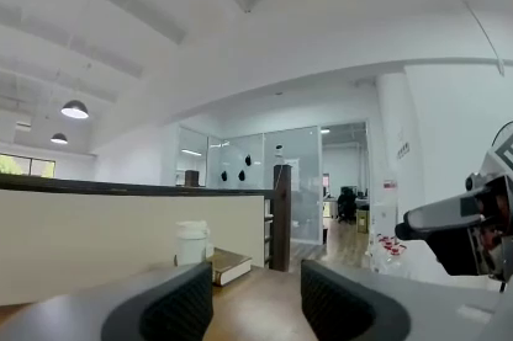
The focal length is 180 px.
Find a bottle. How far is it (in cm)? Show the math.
Pixel: (191, 243)
Edge pixels: (176, 243), (209, 243)
Size in pixels = 209 − 176 = 33 px
Physical size ≈ 7.5 cm
Depth = focal length × physical size / size in pixels = 180 × 7.5 / 33 = 40.9 cm
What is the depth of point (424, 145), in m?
1.232
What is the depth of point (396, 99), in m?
1.824
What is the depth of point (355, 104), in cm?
327.4
